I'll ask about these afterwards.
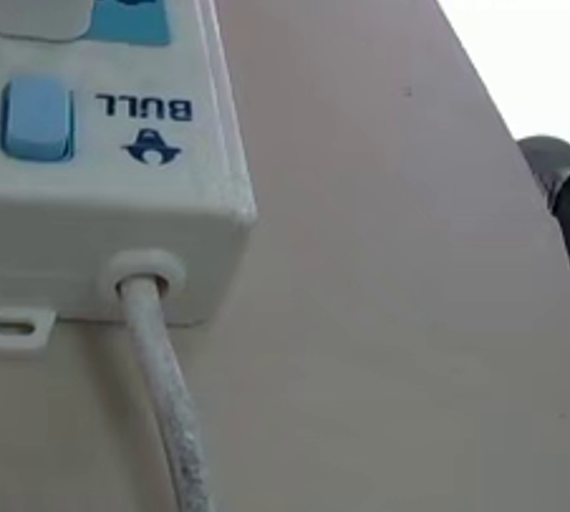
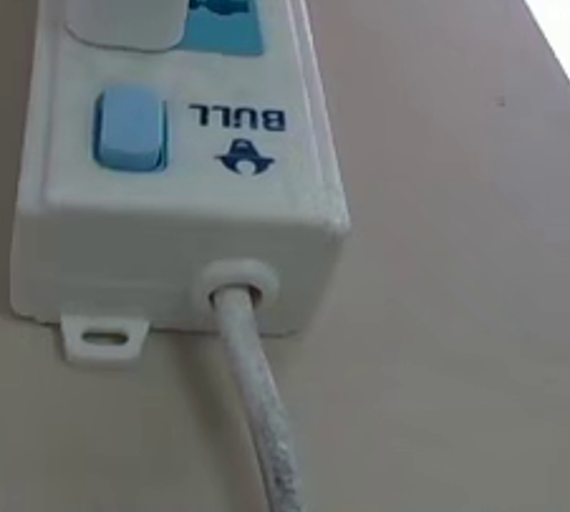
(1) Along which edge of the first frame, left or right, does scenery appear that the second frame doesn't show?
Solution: right
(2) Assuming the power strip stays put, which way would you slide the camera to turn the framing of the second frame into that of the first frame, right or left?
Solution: right
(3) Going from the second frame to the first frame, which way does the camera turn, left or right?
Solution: right
